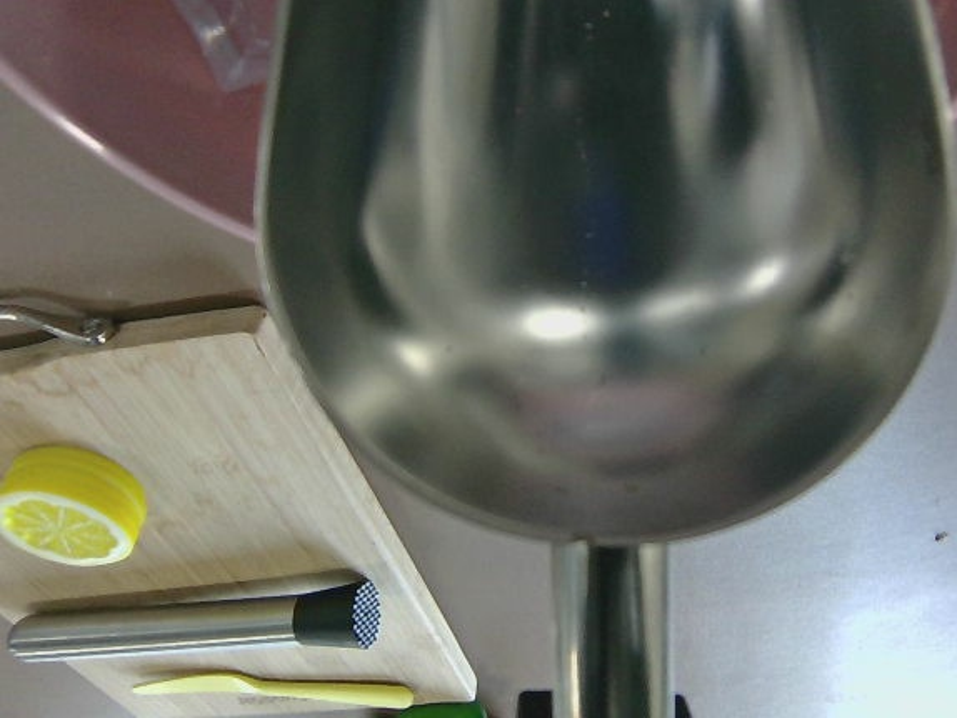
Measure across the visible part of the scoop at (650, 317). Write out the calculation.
Real size ≈ 12.2 cm
Endpoints: (277, 317), (936, 317)
Size in pixels = 936 − 277 = 659 px
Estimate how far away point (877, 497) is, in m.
0.37
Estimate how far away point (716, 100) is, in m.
0.13
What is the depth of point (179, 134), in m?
0.15
